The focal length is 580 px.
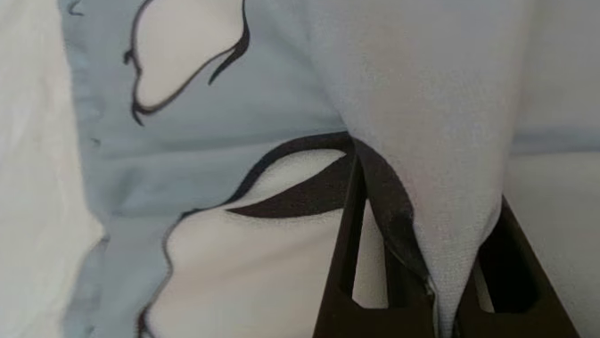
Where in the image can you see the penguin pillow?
[429, 18]

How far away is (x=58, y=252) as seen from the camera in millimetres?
694

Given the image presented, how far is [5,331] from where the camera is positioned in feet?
2.213

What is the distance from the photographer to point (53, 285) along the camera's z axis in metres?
0.675

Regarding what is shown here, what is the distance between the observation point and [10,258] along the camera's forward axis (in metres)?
0.723
